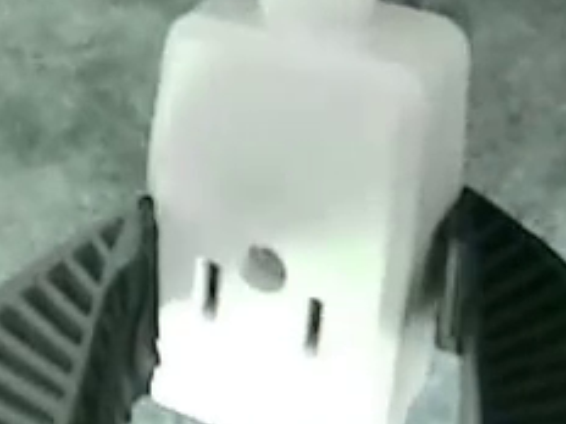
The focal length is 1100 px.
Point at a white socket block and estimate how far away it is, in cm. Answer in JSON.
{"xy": [301, 213], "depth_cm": 10.9}
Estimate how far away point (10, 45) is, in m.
0.120
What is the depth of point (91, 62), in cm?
12.1
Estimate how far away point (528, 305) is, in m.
0.104
